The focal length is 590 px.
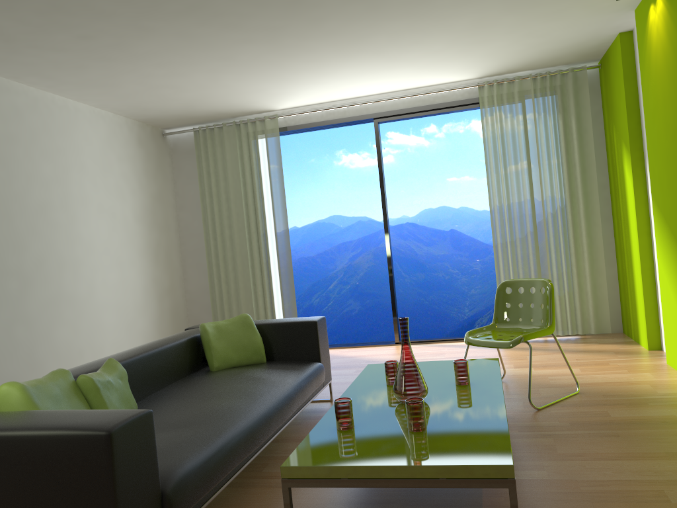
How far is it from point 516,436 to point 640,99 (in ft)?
10.3

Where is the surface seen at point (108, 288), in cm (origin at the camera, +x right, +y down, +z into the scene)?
(-214, 32, 546)

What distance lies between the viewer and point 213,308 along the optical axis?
6633mm

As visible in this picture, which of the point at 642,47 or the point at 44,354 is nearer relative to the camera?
the point at 642,47

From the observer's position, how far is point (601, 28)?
4.67 meters

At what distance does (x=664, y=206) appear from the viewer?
408 centimetres

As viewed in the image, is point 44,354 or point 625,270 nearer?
point 44,354

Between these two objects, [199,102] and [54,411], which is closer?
[54,411]

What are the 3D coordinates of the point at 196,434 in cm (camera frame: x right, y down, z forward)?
(-62, 78, 254)

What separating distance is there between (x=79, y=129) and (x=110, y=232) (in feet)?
3.20

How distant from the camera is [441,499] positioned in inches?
98.0

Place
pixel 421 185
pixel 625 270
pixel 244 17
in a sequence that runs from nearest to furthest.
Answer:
pixel 244 17, pixel 625 270, pixel 421 185

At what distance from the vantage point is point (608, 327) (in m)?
5.62

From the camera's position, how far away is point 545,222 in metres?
5.71

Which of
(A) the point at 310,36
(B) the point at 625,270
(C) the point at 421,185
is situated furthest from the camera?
(C) the point at 421,185

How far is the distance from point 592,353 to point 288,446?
9.59 ft

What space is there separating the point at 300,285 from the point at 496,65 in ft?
25.0

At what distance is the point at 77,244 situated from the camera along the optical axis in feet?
16.7

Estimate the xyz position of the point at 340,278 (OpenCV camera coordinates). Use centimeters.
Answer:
(4, 51, 1246)

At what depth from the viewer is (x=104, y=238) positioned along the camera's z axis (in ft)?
18.0

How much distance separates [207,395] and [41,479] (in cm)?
138

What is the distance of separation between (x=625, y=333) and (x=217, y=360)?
397cm

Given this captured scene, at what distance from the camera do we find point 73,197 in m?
5.10
